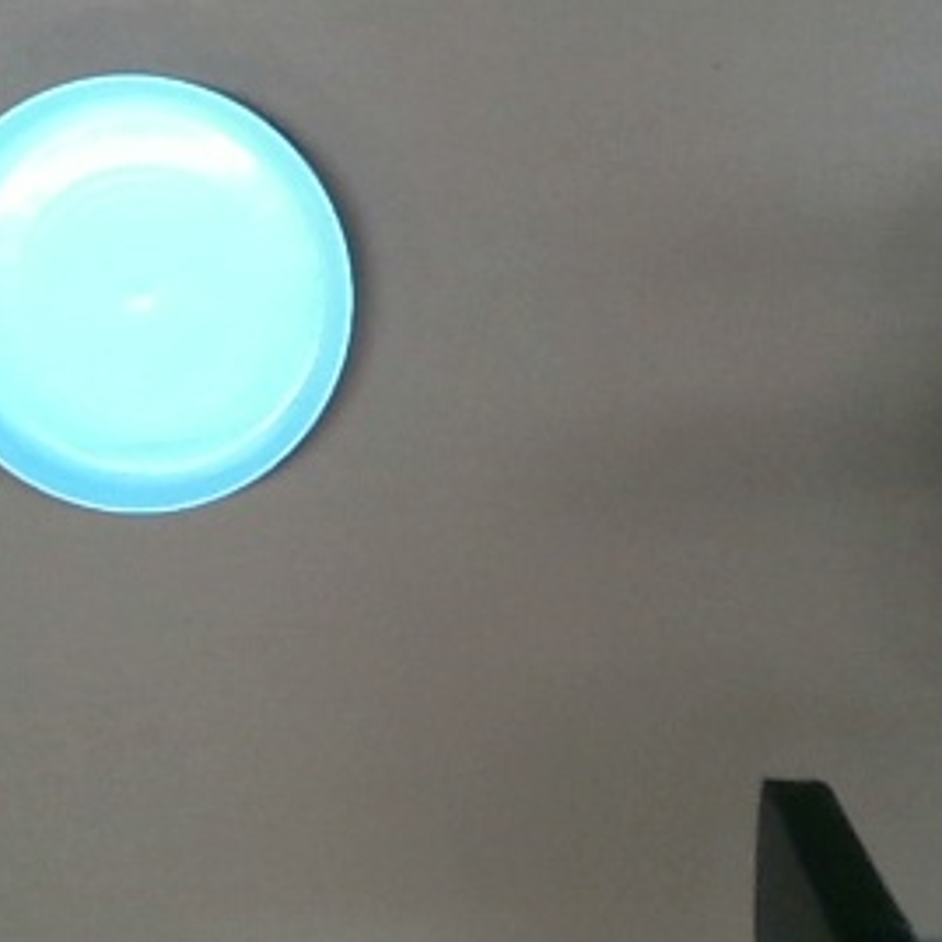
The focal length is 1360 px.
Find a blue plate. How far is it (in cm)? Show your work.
Pixel: (138, 295)
Endpoints: (134, 75), (134, 513)
Size in pixels = 513 - 75 = 438 px
Actual size ~ 18.7 cm
Distance from the camera = focal length * actual size / size in pixels = 1360 * 18.7 / 438 = 58.1 cm
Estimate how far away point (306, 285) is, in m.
0.583
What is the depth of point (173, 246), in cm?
58.3
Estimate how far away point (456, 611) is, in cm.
60.9
